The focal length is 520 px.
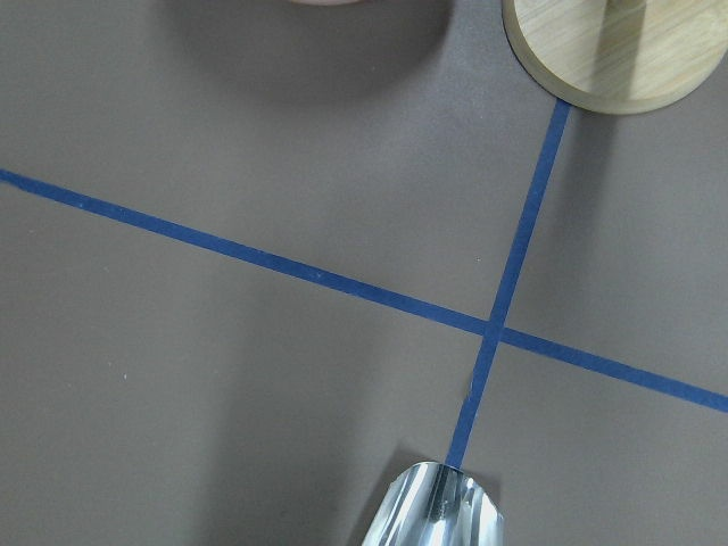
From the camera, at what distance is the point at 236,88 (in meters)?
0.355

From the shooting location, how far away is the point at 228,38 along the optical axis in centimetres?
35.8

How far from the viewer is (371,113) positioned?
351 millimetres

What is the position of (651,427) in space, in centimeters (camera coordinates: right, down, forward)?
(18.1, 9.9, 33.0)

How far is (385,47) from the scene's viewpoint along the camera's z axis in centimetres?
35.3

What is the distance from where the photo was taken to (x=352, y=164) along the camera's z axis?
1.144 ft

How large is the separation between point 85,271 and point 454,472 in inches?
10.78

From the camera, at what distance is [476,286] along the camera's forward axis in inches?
13.40

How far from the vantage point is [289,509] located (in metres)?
0.336

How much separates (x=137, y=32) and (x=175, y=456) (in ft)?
0.945

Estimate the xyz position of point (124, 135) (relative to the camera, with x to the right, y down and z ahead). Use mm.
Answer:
(-163, -92, 356)

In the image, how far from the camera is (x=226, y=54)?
35.7cm

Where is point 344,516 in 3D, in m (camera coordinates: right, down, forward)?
(-0.013, 0.157, 0.335)

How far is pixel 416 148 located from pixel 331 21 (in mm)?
106

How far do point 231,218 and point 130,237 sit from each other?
0.228 feet

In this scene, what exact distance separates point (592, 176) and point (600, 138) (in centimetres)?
2.6

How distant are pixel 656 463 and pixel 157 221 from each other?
1.175 ft

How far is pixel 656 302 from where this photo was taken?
335 mm
